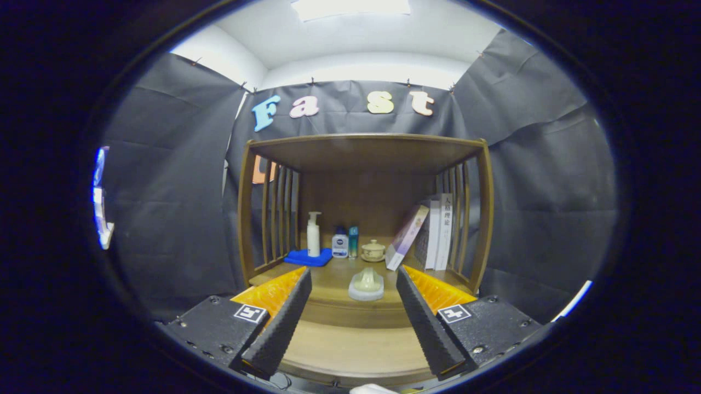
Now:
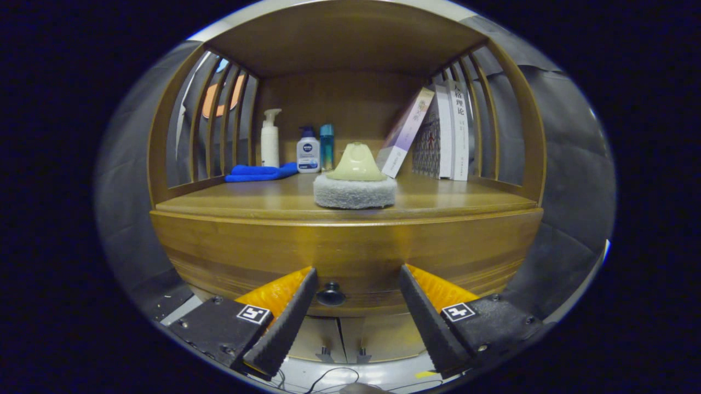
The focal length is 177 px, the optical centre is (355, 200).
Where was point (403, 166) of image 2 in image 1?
[407, 252]
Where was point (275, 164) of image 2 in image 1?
[317, 253]
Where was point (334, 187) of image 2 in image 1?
[356, 294]
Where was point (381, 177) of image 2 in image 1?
[376, 288]
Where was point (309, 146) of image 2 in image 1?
[341, 241]
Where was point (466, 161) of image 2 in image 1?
[446, 258]
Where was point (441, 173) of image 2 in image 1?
[427, 266]
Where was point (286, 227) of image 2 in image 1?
[336, 308]
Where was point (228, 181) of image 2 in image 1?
[286, 261]
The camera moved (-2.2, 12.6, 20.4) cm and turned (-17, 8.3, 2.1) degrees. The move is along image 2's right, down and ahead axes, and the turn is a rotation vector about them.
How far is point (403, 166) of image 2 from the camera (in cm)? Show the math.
In image 1: (407, 252)
Lens distortion: too large to triangulate
Depth by eye ≈ 43.8 cm
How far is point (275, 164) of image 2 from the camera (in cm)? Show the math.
In image 1: (317, 253)
Lens distortion: too large to triangulate
Depth by eye ≈ 35.5 cm
